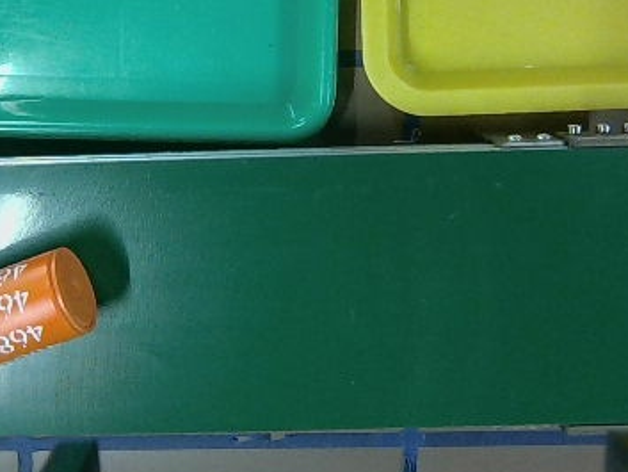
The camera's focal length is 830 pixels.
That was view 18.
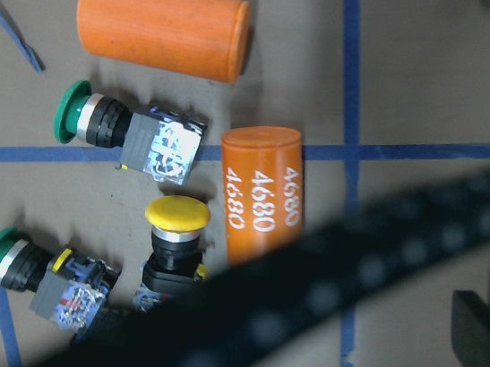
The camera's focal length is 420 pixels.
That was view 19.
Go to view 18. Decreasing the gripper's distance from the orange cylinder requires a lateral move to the left.
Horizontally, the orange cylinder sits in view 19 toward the left.
